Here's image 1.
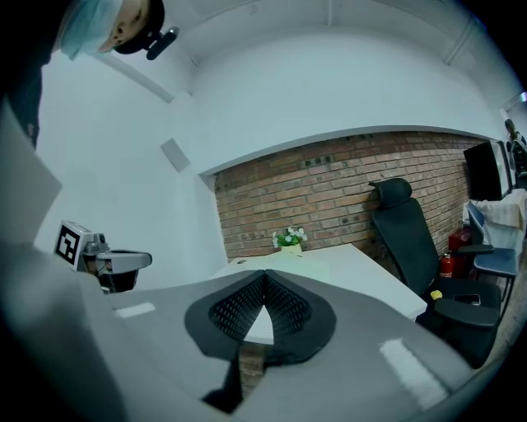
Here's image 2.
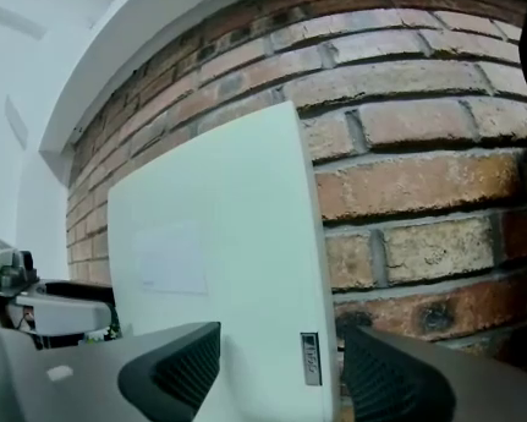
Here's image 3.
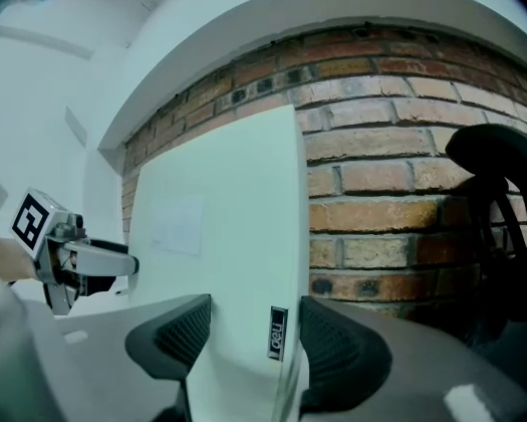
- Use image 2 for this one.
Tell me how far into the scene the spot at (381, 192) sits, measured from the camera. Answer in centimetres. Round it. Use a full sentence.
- Along the camera's viewing axis, the spot at (381, 192) is 14 cm out.
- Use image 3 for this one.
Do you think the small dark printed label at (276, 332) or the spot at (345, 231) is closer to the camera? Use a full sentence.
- Between the small dark printed label at (276, 332) and the spot at (345, 231), the one that comes first in depth is the small dark printed label at (276, 332).
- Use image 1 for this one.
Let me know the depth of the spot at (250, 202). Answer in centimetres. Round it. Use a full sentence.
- The camera is separated from the spot at (250, 202) by 87 cm.
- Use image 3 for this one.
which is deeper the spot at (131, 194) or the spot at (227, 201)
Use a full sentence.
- Ranking the spot at (131, 194) and the spot at (227, 201) by depth, the farther comes out as the spot at (131, 194).
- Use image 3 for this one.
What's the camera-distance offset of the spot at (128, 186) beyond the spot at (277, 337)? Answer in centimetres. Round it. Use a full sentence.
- How much farther the spot at (128, 186) is than the spot at (277, 337) from the camera: 49 cm.
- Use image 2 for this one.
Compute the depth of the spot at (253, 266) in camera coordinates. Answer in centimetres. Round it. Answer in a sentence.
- The distance between the camera and the spot at (253, 266) comes out to 10 cm.
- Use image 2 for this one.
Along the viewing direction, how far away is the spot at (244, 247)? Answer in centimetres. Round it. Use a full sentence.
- The spot at (244, 247) lies at roughly 10 cm from the camera.
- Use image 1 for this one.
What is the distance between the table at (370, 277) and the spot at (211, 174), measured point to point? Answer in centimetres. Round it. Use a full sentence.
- From the table at (370, 277) to the spot at (211, 174) it is 115 cm.
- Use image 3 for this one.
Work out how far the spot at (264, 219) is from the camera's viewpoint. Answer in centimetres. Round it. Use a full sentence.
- The image puts the spot at (264, 219) at a depth of 9 cm.
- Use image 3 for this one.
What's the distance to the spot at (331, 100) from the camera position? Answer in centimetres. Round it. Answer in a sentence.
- The distance between the camera and the spot at (331, 100) comes out to 23 cm.
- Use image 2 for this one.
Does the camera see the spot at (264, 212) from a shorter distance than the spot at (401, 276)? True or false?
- true
